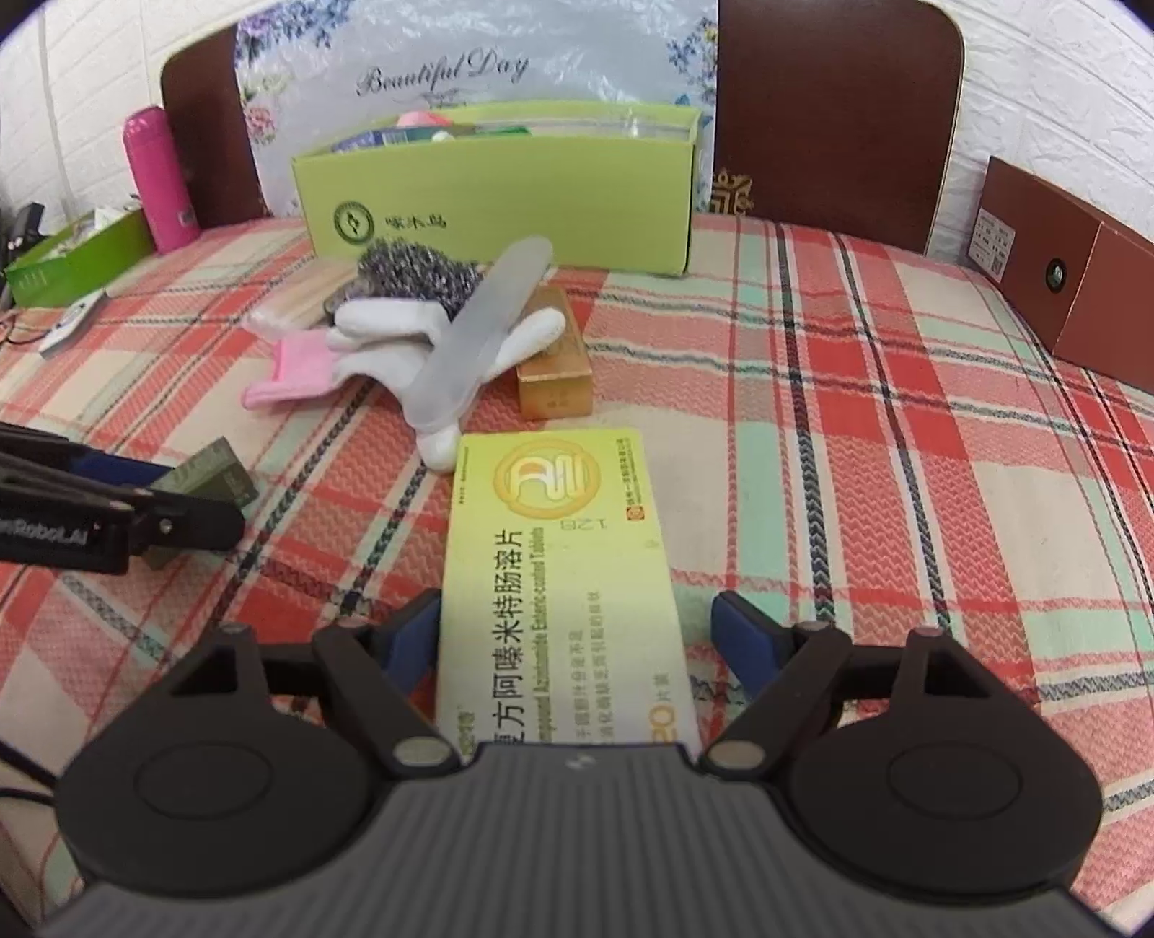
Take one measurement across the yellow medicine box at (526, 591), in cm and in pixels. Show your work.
Real span ≈ 5.9 cm
Edge pixels: (443, 593), (672, 588)
Apparent span = √((672 − 443)² + (593 − 588)²) = 229 px
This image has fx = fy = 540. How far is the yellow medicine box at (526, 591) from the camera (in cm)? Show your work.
Distance = focal length × real span / apparent span = 540 × 5.9 / 229 = 13.9 cm
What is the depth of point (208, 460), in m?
0.18
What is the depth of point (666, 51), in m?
0.33
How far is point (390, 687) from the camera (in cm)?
7.0
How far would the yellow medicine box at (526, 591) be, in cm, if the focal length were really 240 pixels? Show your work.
Distance = focal length × real span / apparent span = 240 × 5.9 / 229 = 6.2 cm
